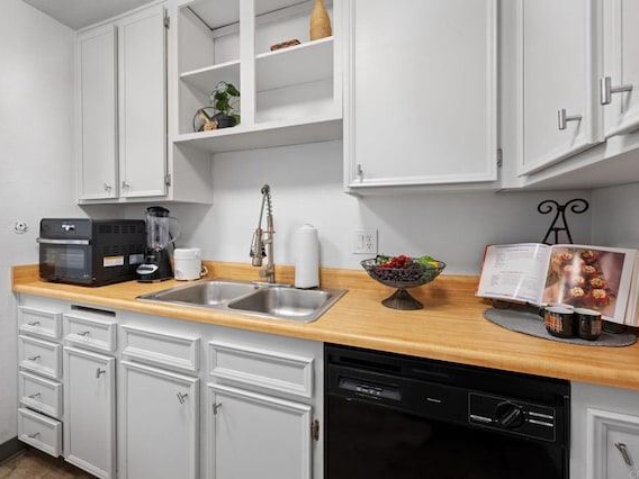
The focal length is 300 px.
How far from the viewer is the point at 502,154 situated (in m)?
1.09

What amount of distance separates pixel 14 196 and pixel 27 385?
1.03 metres

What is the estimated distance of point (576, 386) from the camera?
0.74 meters

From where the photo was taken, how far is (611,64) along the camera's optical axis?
1.93ft

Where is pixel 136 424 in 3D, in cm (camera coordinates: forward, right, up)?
(120, -77, -78)

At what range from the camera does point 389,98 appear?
1.16 meters

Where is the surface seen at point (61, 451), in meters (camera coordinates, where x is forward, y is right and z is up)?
(1.40, -1.28, -1.05)

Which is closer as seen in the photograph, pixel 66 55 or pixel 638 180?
pixel 638 180

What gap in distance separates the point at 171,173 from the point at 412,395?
1531 mm

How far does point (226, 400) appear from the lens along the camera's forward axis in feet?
3.46

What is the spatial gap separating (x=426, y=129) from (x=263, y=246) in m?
0.96

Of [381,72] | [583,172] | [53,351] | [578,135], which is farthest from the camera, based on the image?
[53,351]

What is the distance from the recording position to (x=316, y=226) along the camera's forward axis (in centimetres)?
164

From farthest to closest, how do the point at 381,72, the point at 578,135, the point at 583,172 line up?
the point at 381,72 > the point at 583,172 > the point at 578,135

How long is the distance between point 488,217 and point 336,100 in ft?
2.81

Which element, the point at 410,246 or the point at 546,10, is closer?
the point at 546,10

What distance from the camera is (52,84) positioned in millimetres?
1722

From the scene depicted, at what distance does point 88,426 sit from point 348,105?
6.06 feet

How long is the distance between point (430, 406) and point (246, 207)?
4.49 ft

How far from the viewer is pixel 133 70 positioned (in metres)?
1.64

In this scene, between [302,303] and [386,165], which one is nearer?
[386,165]

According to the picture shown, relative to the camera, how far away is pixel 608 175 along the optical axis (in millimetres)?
907

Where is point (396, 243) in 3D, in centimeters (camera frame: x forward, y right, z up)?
(152, 38, -2)
